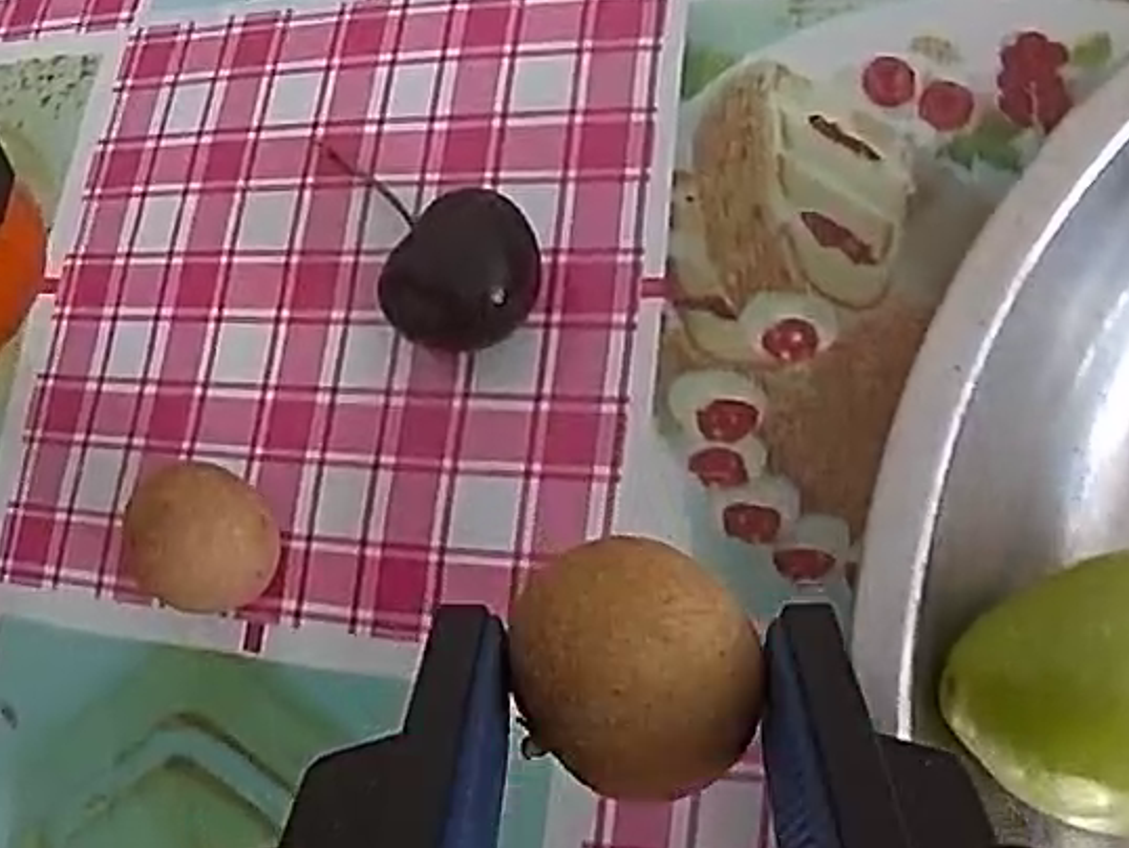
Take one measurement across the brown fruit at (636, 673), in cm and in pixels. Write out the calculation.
Real size ≈ 2.5 cm
Opposite edges: (629, 537), (644, 803)
Size in pixels = √((644 - 629)² + (803 - 537)²) = 266 px
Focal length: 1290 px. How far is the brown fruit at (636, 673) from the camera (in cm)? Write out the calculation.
Depth = focal length · real size / size in pixels = 1290 · 2.5 / 266 = 12.1 cm
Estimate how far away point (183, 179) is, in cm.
24.9
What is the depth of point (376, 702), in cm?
20.0
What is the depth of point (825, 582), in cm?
19.0
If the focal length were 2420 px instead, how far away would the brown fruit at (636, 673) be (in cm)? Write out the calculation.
Depth = focal length · real size / size in pixels = 2420 · 2.5 / 266 = 22.7 cm
